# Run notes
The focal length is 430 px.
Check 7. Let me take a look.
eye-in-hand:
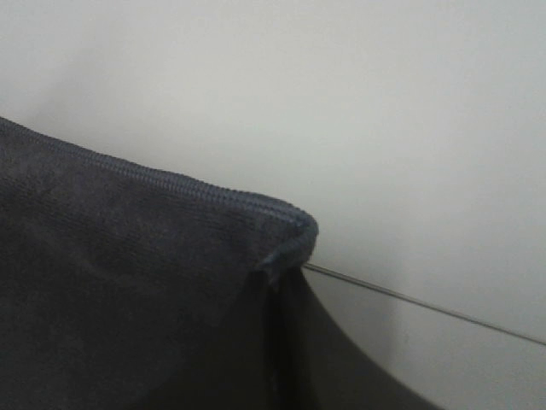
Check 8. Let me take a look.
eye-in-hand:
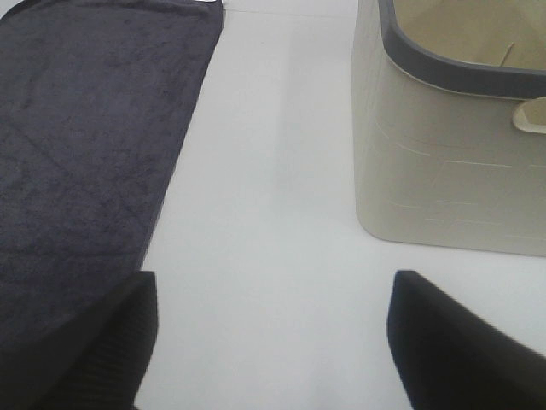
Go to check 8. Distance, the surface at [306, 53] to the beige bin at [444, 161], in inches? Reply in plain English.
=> Roughly 14.2 inches in a straight line.
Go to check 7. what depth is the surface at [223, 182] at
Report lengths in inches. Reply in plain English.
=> About 11.1 inches from the camera.
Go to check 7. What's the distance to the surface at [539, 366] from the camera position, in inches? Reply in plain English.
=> Close to 8.2 inches.
